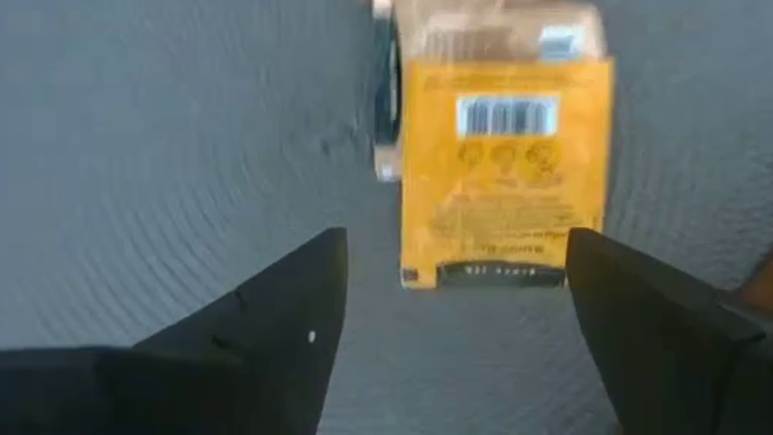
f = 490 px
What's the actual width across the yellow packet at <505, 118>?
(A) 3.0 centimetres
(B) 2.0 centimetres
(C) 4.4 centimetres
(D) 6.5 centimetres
D
